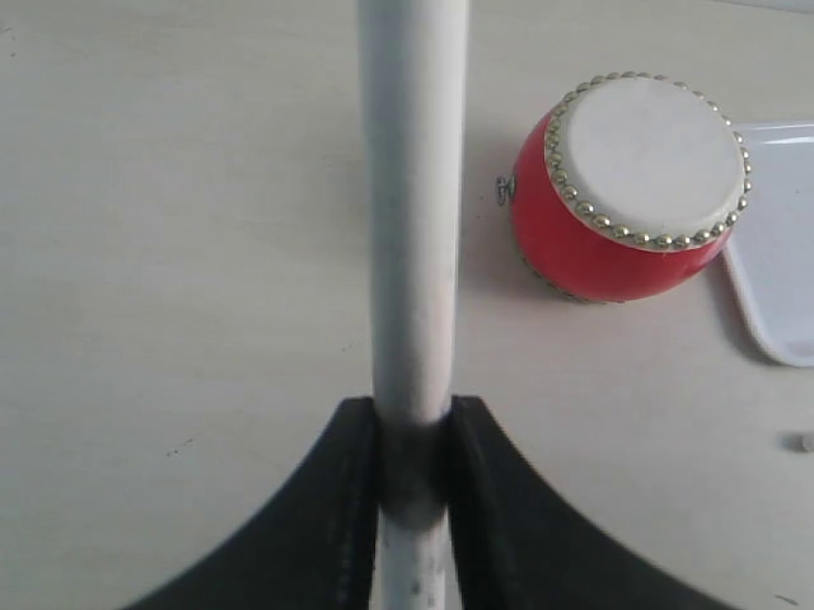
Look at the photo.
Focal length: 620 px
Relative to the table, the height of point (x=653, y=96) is 4.2 inches.
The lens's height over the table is 15.9 inches.
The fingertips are 11.1 inches off the table.
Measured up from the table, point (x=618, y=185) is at 4.2 inches.
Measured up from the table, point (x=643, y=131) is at 4.2 inches.
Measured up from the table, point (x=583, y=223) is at 3.7 inches.
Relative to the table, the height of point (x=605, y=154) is 4.2 inches.
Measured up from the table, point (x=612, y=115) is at 4.2 inches.
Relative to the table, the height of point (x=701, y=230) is 4.1 inches.
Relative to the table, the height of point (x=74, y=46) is 0.0 inches.
